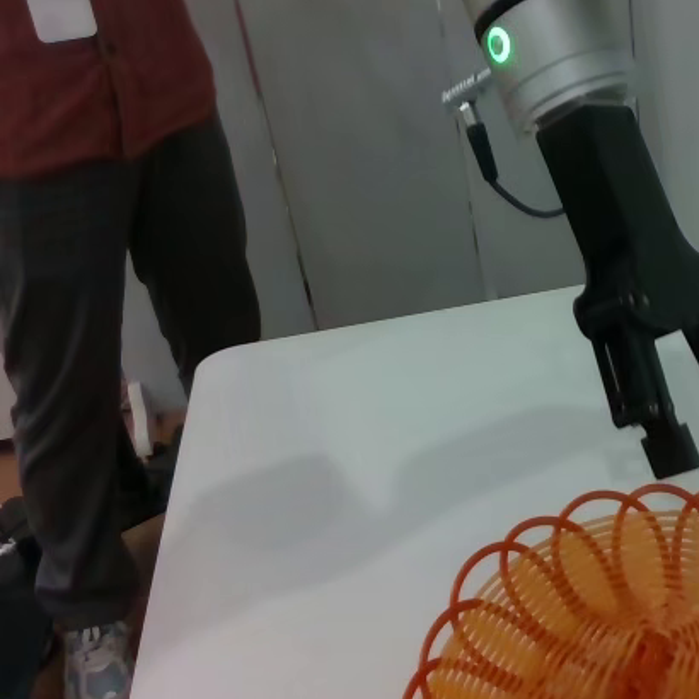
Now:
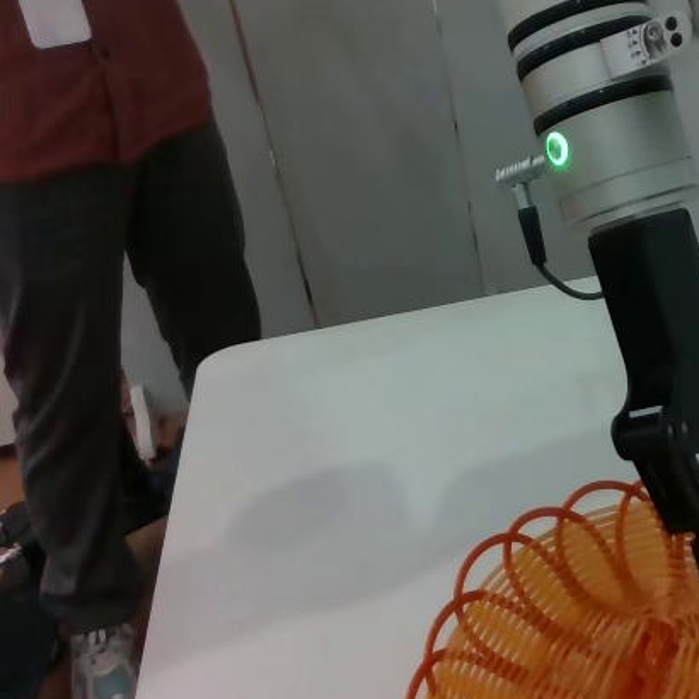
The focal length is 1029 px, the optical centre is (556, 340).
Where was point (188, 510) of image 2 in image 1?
[184, 511]
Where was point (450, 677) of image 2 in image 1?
[445, 686]
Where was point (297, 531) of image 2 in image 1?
[293, 533]
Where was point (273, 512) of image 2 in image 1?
[269, 514]
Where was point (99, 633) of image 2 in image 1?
[93, 630]
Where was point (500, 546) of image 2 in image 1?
[497, 554]
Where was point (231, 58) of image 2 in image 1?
[234, 57]
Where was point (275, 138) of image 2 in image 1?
[277, 138]
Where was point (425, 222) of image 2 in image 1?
[426, 223]
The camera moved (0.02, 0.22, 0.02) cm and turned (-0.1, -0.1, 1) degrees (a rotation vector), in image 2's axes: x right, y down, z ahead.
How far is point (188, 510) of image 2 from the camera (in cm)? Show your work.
Same point in image 1: (184, 511)
Lens distortion: small
With the camera's turn undone = (184, 511) rotated by (0.1, 0.1, -1) degrees = (189, 515)
Parallax in y = 515 - 510 = 5 px, too small to triangulate
Estimated depth: about 54.3 cm
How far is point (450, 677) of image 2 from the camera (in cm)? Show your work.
Same point in image 1: (445, 686)
Lens distortion: small
With the camera's turn undone = (445, 686) rotated by (0.1, 0.1, -1) degrees = (453, 686)
Parallax in y = 686 - 677 = 9 px, too small to triangulate
Estimated depth: about 38.2 cm
